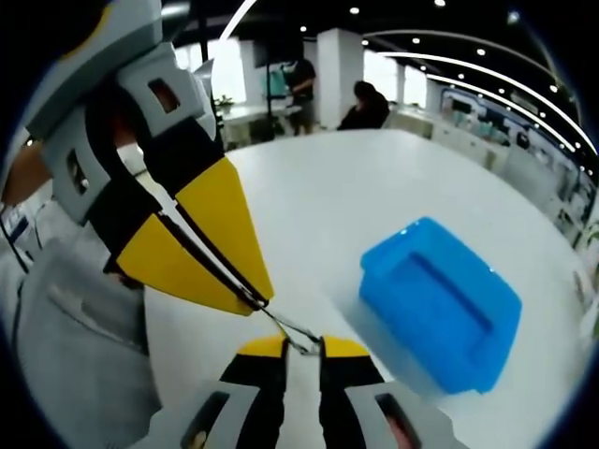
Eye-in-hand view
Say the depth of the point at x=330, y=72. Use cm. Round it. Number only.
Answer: 263
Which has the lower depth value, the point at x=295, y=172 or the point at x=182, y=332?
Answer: point at x=182, y=332
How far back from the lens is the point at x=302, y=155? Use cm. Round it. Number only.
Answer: 52
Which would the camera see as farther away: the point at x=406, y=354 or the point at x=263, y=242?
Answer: point at x=263, y=242
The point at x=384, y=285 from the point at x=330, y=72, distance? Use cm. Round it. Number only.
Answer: 397
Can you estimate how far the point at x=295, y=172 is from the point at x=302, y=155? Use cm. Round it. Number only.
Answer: 12
